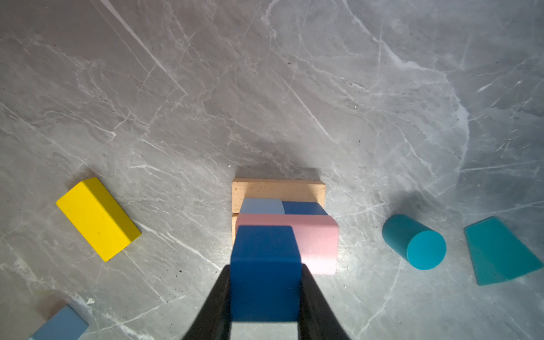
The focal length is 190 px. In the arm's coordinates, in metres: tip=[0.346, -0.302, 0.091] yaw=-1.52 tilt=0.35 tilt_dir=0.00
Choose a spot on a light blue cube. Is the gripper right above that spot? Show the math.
Light blue cube: at (260, 205)
Where the gripper would land: (263, 276)
Offset right in the picture ~ -0.001 m
Offset up in the picture ~ 0.020 m
Picture right, in the arm's axes = (cos(yaw), sin(yaw)) = (cos(-1.52), sin(-1.52)) = (0.051, -0.999)
Picture up, in the arm's axes = (-sin(yaw), cos(yaw)) = (0.999, 0.051)
Move = offset right * picture right + offset up * picture up = -0.001 * (0.051, -0.999) + 0.020 * (0.999, 0.051) = (0.020, 0.002) m
New position = tip + move = (0.346, -0.302) + (0.020, 0.002) = (0.366, -0.300) m
Length of the move = sqrt(0.020**2 + 0.002**2) = 0.02010 m
Lined up (within 0.02 m)? 0.02010 >= 0.02, so no
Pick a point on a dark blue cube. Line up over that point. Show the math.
Dark blue cube: at (265, 265)
Where the gripper would land: (263, 276)
Offset right in the picture ~ 0.001 m
Offset up in the picture ~ 0.014 m
Picture right, in the arm's axes = (cos(yaw), sin(yaw)) = (cos(-1.52), sin(-1.52)) = (0.051, -0.999)
Picture up, in the arm's axes = (-sin(yaw), cos(yaw)) = (0.999, 0.051)
Move = offset right * picture right + offset up * picture up = 0.001 * (0.051, -0.999) + 0.014 * (0.999, 0.051) = (0.014, 0.000) m
New position = tip + move = (0.346, -0.302) + (0.014, 0.000) = (0.360, -0.302) m
Length of the move = sqrt(0.014**2 + 0.000**2) = 0.014 m
Lined up before moving (within 0.02 m)? 0.014 < 0.02, so yes
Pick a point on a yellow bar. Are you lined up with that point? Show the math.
Yellow bar: at (99, 219)
Where the gripper would land: (263, 276)
Offset right in the picture ~ -0.132 m
Offset up in the picture ~ 0.004 m
Picture right, in the arm's axes = (cos(yaw), sin(yaw)) = (cos(-1.52), sin(-1.52)) = (0.051, -0.999)
Picture up, in the arm's axes = (-sin(yaw), cos(yaw)) = (0.999, 0.051)
Move = offset right * picture right + offset up * picture up = -0.132 * (0.051, -0.999) + 0.004 * (0.999, 0.051) = (-0.003, 0.132) m
New position = tip + move = (0.346, -0.302) + (-0.003, 0.132) = (0.343, -0.170) m
Length of the move = sqrt((-0.003)**2 + 0.132**2) = 0.132 m
Lined up (within 0.02 m)? 0.132 >= 0.02, so no
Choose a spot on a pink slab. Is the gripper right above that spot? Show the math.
Pink slab: at (319, 241)
Where the gripper would land: (263, 276)
Offset right in the picture ~ 0.032 m
Offset up in the picture ~ 0.008 m
Picture right, in the arm's axes = (cos(yaw), sin(yaw)) = (cos(-1.52), sin(-1.52)) = (0.051, -0.999)
Picture up, in the arm's axes = (-sin(yaw), cos(yaw)) = (0.999, 0.051)
Move = offset right * picture right + offset up * picture up = 0.032 * (0.051, -0.999) + 0.008 * (0.999, 0.051) = (0.010, -0.032) m
New position = tip + move = (0.346, -0.302) + (0.010, -0.032) = (0.356, -0.334) m
Length of the move = sqrt(0.010**2 + (-0.032)**2) = 0.034 m
Lined up (within 0.02 m)? 0.034 >= 0.02, so no
